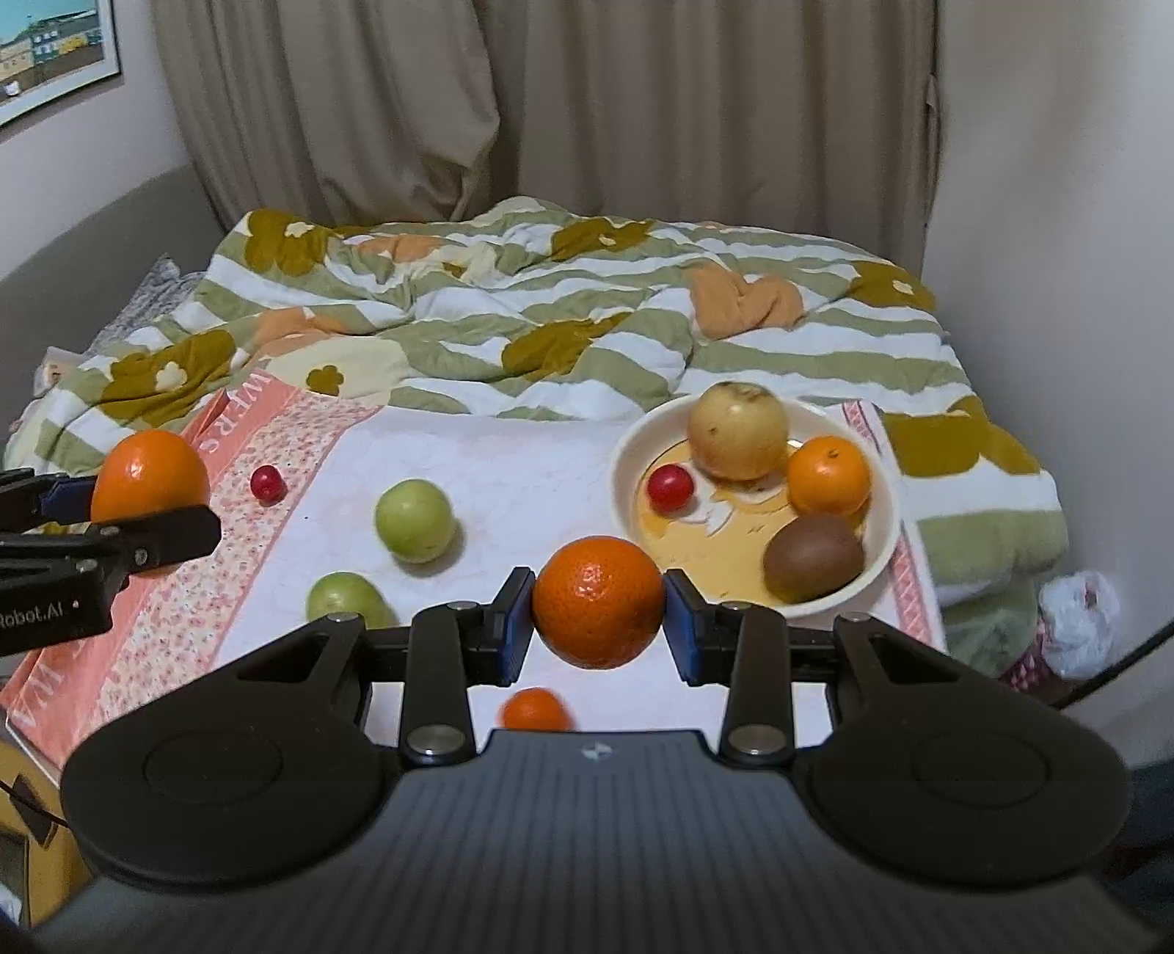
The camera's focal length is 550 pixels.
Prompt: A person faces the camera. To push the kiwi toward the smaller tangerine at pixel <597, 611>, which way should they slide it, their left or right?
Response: right

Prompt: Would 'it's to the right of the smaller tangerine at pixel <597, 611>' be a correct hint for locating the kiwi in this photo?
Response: yes

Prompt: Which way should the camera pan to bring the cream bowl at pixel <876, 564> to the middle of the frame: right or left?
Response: right

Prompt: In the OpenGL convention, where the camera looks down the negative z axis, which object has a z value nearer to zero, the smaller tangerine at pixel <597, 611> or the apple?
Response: the smaller tangerine

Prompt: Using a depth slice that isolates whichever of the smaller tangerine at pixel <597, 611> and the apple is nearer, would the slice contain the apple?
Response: no

